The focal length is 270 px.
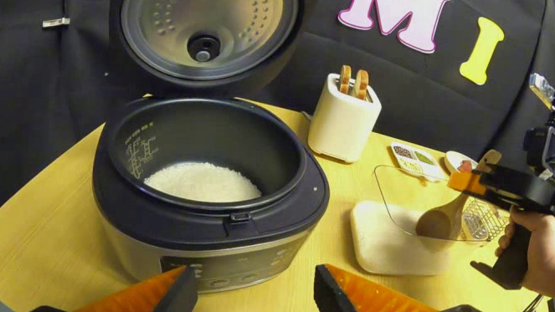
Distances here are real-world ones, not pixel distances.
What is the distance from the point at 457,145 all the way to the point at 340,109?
28.21 inches

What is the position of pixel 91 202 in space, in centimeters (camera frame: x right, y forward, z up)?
(-27.6, 32.5, -8.2)

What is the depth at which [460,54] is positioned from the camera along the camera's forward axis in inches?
28.05

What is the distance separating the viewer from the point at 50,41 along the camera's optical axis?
544 millimetres

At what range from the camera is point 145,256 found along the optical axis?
0.188 metres

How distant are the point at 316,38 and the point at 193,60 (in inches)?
21.03

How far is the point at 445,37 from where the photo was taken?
68.6 centimetres

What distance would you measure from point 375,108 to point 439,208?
27.0cm

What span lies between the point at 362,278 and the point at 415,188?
56.2 cm

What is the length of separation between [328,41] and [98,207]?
2.505 feet

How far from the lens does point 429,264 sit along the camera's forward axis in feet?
1.194

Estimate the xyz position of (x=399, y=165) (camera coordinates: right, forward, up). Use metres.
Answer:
(0.333, 0.674, -0.030)

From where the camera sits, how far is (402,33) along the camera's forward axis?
0.698 m

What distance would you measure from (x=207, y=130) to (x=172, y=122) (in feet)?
0.173

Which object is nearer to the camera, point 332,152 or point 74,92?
point 332,152

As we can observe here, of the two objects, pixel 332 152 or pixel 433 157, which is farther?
pixel 433 157

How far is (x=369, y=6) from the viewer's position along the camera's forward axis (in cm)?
66.0

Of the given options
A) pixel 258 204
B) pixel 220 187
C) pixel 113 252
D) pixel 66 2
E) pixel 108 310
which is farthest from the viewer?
pixel 66 2

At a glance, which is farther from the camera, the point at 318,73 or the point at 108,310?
the point at 318,73

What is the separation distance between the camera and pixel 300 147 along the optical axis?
1.010 ft

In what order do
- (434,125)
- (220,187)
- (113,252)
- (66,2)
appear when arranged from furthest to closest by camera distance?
(434,125), (66,2), (220,187), (113,252)

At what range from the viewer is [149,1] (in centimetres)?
22.2

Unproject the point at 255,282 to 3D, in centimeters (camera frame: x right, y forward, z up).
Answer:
(-2.2, 27.1, -16.3)
